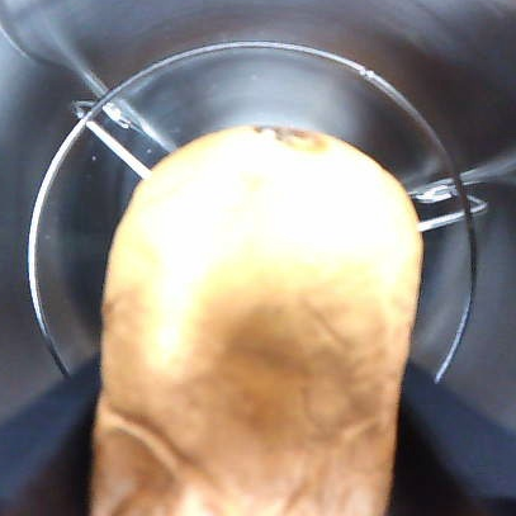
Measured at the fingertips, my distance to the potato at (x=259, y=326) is 2 in.
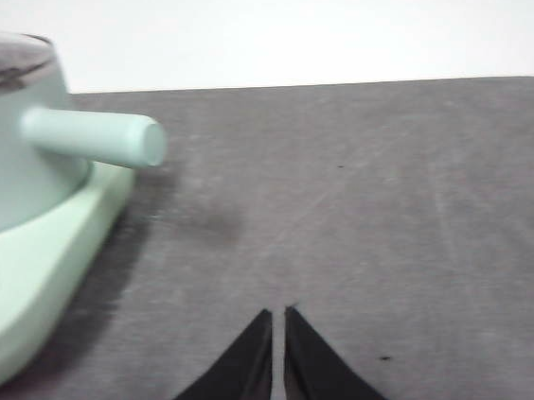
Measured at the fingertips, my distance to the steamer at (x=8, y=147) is 9 in.
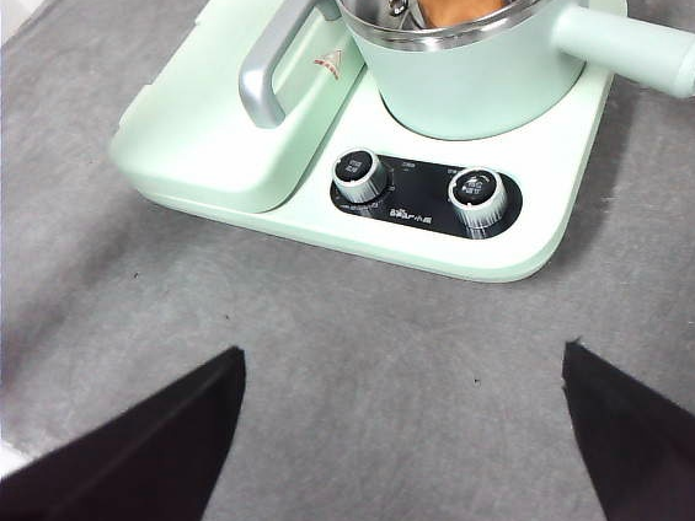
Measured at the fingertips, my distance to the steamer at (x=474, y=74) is 9 in.
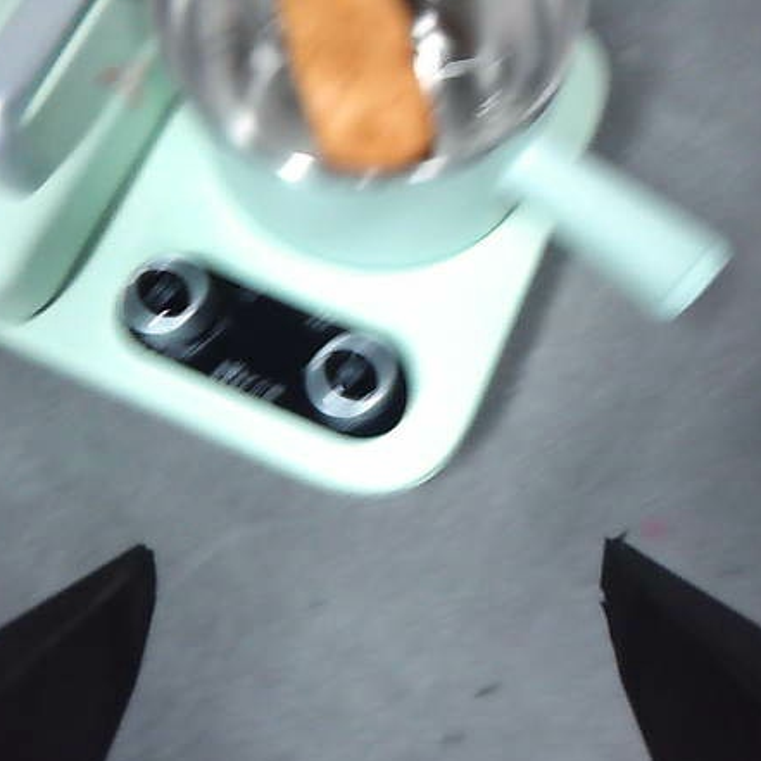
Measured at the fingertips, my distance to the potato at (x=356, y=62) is 8 in.
